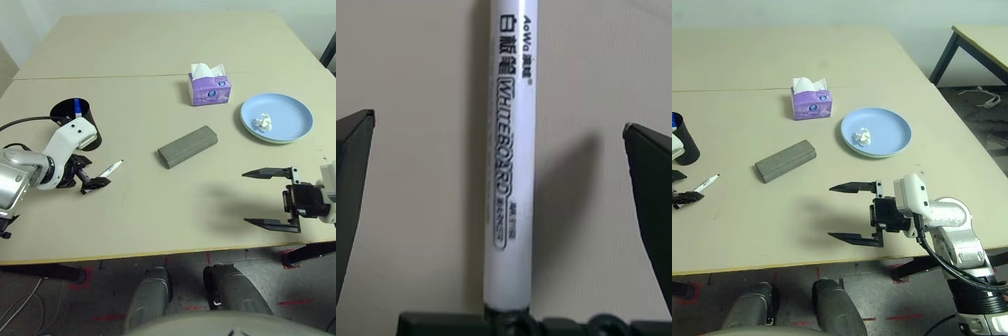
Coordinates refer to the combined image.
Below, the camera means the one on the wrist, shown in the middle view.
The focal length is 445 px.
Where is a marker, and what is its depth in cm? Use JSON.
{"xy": [508, 152], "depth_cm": 12.6}
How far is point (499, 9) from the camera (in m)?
0.128
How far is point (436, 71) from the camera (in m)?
0.144
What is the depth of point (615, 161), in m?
0.143
